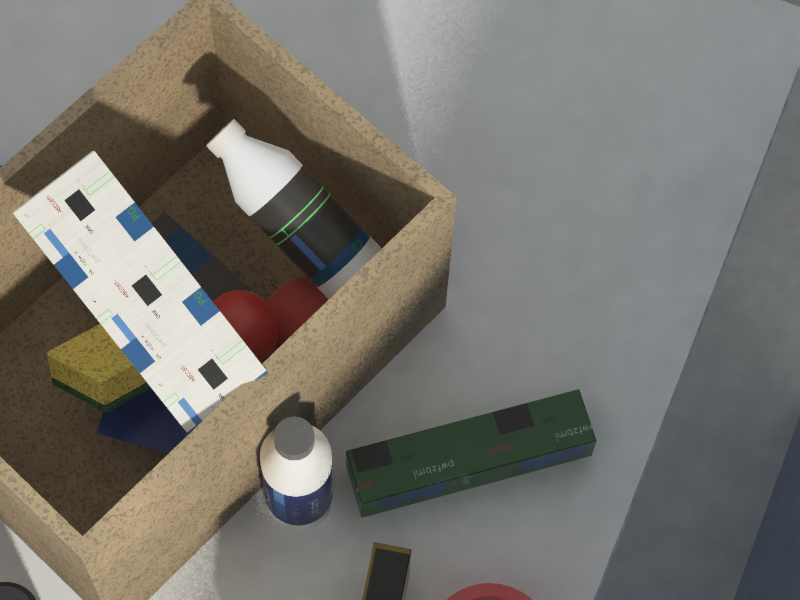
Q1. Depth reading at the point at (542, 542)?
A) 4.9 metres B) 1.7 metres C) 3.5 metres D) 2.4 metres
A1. B)

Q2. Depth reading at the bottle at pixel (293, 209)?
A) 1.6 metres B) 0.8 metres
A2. A)

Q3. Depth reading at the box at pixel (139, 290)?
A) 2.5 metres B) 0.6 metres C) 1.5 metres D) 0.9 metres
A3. C)

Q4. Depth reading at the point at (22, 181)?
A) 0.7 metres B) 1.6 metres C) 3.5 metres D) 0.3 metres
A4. B)

